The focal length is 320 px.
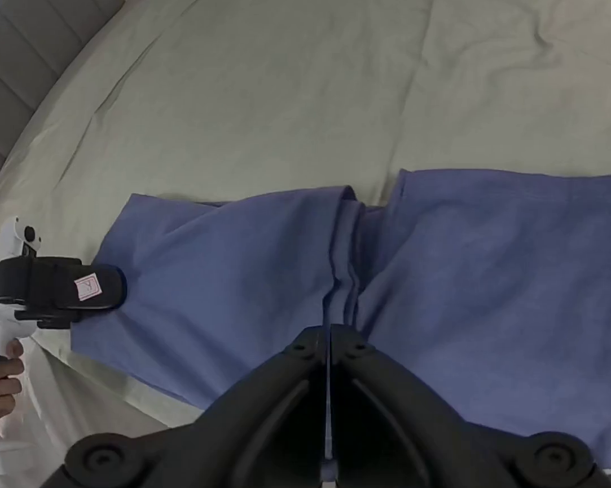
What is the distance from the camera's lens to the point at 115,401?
0.766 feet

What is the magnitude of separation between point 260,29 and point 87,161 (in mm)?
308

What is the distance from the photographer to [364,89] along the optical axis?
26.1 cm

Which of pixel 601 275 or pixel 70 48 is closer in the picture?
pixel 601 275

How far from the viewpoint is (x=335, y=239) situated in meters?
0.198

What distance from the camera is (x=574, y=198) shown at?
16.0 cm

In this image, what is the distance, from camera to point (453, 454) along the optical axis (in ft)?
0.154

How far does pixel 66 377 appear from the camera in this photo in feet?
0.860

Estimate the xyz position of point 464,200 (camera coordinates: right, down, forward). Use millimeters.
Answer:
(102, -26, 187)

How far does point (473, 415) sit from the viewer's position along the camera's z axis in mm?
142

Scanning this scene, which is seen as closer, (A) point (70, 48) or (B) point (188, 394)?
(B) point (188, 394)

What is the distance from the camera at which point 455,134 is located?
21.6cm

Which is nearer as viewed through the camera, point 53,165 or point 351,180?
point 351,180

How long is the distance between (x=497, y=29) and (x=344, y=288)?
30.3 centimetres

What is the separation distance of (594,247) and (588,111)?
13.1 cm

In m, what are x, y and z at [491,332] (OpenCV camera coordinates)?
(0.101, 0.052, 0.154)

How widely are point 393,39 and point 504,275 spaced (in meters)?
0.259

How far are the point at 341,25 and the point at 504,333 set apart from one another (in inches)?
13.87

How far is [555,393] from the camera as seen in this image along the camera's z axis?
0.128 metres

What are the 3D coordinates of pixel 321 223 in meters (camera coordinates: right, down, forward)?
(0.010, -0.012, 0.199)

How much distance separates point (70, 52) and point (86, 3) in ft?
0.691

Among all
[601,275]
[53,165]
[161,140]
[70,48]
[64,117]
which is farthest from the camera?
[70,48]

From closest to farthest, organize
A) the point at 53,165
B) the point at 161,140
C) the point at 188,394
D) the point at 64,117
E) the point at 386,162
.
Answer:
the point at 188,394 < the point at 386,162 < the point at 161,140 < the point at 53,165 < the point at 64,117
